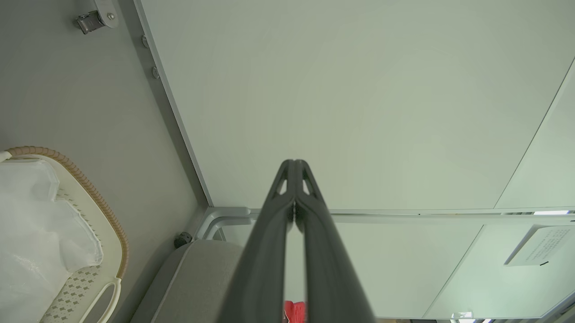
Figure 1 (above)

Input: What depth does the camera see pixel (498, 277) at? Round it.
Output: About 105 centimeters
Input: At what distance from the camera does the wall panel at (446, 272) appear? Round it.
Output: About 106 centimeters
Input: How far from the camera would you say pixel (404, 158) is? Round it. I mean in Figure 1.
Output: About 73 centimeters
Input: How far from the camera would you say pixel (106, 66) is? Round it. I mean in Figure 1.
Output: About 53 centimeters
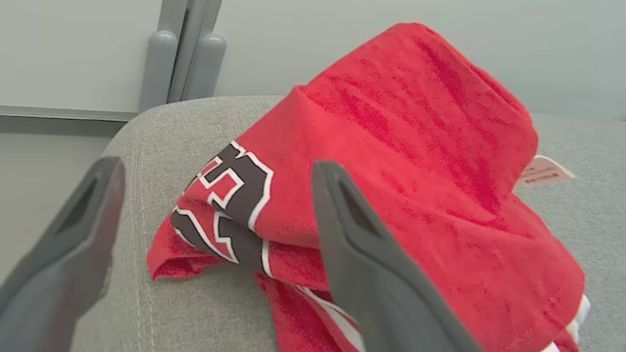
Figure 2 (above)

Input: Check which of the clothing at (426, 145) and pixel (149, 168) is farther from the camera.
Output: Pixel (149, 168)
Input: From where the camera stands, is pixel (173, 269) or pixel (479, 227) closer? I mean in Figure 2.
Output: Pixel (479, 227)
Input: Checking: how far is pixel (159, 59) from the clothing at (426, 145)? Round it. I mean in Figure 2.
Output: About 46 centimeters
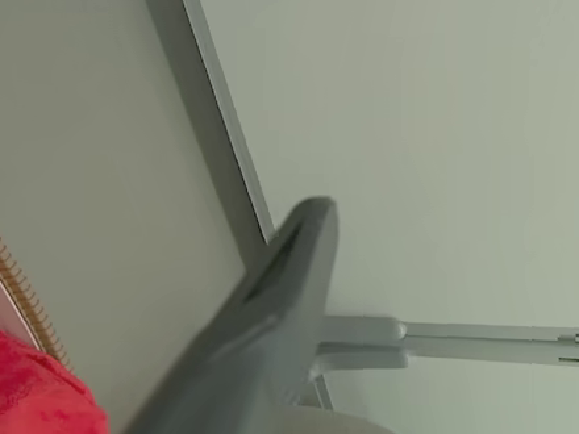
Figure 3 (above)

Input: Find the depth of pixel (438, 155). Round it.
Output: About 75 centimeters
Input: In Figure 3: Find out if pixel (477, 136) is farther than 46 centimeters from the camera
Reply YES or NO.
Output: YES
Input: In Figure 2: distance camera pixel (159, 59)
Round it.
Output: About 61 centimeters
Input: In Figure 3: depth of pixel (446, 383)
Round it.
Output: About 101 centimeters
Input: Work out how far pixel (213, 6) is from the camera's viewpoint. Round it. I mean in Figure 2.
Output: About 59 centimeters
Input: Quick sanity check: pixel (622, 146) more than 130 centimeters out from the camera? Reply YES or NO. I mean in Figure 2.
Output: NO
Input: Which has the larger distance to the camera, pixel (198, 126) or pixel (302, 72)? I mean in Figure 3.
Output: Pixel (198, 126)
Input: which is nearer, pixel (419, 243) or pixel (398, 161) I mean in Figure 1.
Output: Pixel (398, 161)
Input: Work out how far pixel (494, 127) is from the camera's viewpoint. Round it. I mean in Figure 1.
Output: About 63 centimeters
